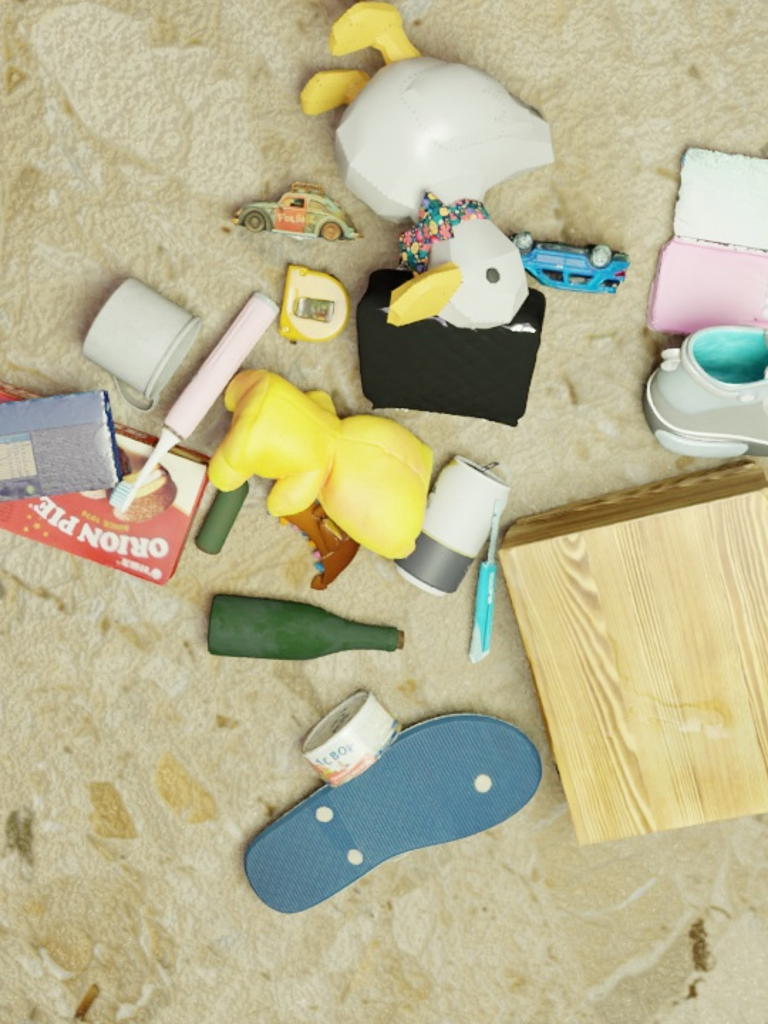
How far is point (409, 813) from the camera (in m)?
1.177
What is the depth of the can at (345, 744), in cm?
117.6
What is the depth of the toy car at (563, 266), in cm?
112.0
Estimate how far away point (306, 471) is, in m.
1.055
